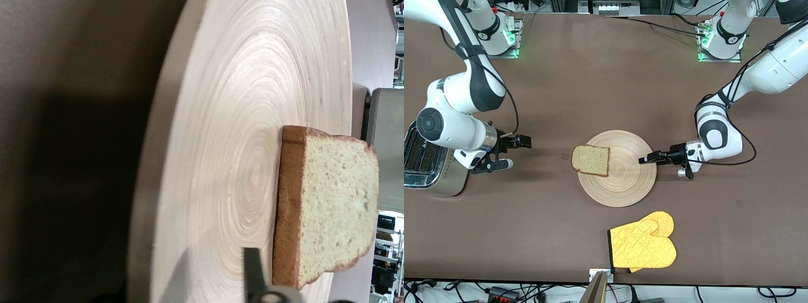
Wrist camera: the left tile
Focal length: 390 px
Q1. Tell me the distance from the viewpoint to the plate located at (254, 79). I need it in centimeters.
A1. 21.6

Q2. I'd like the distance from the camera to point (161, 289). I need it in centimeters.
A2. 11.7

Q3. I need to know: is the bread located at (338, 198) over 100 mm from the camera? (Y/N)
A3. Y

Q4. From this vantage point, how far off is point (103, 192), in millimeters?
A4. 147

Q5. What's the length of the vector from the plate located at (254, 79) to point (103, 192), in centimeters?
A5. 11.0

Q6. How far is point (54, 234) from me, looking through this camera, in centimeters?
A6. 13.1

